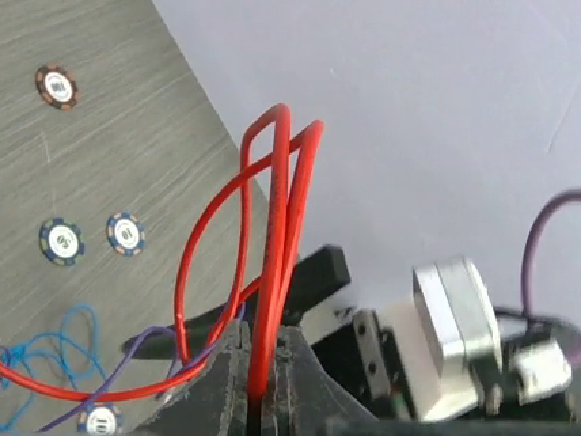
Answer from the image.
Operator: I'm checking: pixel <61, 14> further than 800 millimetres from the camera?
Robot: No
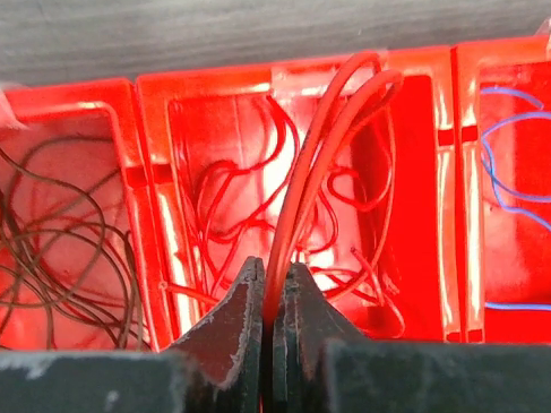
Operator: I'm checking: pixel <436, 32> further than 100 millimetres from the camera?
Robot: Yes
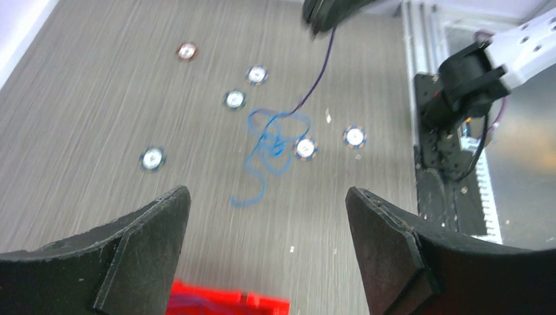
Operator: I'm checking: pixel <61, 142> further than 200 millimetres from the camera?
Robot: Yes
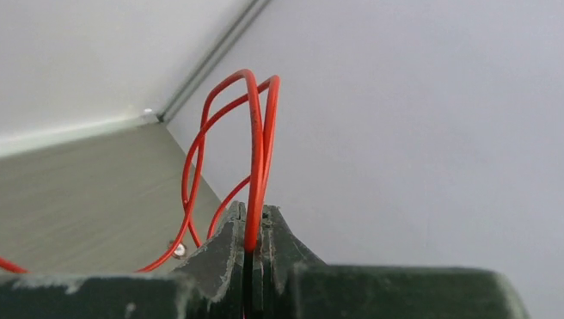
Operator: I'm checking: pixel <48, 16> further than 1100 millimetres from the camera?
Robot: No
